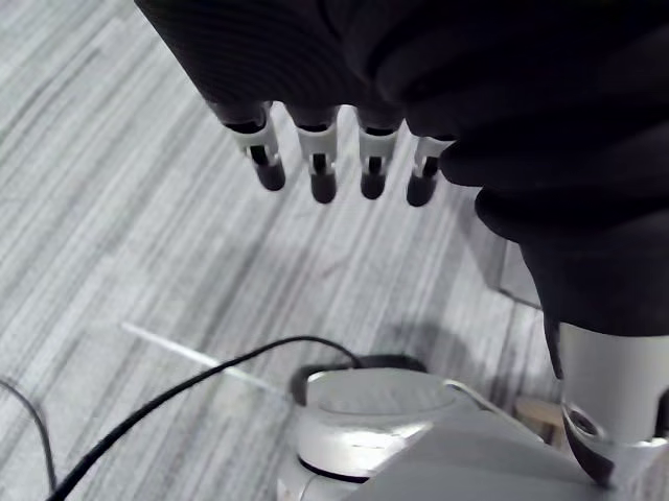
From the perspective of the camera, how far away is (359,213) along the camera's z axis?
50.5 cm

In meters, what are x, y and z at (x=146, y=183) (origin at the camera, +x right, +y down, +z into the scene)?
(-0.299, -0.116, 0.481)

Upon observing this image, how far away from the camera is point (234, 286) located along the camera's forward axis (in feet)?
1.47

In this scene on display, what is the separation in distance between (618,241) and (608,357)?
5.3 centimetres

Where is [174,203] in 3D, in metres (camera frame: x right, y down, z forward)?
(-0.255, -0.085, 0.475)

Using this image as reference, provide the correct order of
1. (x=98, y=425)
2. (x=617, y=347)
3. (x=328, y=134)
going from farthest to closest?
(x=98, y=425), (x=328, y=134), (x=617, y=347)

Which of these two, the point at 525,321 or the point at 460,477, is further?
the point at 525,321

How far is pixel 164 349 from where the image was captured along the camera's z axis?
0.41m

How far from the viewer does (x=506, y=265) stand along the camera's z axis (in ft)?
1.51

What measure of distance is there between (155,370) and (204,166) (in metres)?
0.31

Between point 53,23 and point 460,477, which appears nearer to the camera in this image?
point 460,477

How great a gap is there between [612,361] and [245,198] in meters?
0.47

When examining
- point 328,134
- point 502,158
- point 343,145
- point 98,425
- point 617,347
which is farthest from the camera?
point 343,145

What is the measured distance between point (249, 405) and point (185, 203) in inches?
12.05

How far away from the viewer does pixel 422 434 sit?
0.762 ft

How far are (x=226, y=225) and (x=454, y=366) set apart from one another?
1.291 ft

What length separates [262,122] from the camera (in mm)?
111

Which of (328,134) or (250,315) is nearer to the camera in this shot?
(328,134)

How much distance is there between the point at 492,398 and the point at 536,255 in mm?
428

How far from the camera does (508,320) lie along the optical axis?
0.48 meters

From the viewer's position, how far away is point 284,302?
450 mm

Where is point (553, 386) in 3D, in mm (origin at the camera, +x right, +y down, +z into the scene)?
(309, 188, 464)

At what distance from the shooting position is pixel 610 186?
0.07 m
